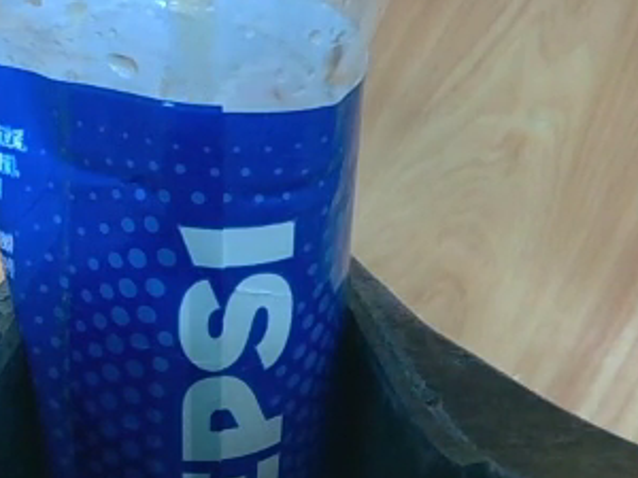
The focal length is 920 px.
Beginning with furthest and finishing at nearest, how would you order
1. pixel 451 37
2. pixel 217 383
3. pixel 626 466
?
pixel 451 37, pixel 217 383, pixel 626 466

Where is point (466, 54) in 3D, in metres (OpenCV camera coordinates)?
(0.047, -0.060, 0.301)

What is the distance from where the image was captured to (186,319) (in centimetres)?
9.2

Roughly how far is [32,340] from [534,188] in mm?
211

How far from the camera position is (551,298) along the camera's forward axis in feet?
0.91

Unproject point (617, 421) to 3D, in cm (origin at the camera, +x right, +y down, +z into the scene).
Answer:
(8.0, 4.9, 26.8)

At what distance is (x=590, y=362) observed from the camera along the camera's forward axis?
0.27 meters

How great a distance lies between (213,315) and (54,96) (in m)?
0.03

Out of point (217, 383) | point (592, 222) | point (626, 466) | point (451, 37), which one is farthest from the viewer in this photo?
point (451, 37)

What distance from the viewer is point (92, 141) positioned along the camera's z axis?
0.09 m

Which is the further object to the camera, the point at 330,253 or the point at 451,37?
the point at 451,37

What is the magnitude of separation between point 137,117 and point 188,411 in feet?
0.11

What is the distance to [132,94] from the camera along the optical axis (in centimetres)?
8.2

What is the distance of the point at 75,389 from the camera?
9.9 cm

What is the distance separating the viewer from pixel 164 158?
0.08 metres

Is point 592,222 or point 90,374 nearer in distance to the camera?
point 90,374

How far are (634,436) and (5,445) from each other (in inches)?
8.40

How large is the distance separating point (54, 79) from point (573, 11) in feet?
0.82

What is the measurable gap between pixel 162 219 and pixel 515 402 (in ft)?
0.13

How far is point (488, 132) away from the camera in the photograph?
0.29 m

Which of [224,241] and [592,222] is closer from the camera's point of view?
[224,241]

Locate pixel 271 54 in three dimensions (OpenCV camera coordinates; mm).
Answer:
(-5, -17, 84)

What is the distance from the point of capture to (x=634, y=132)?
0.29 m
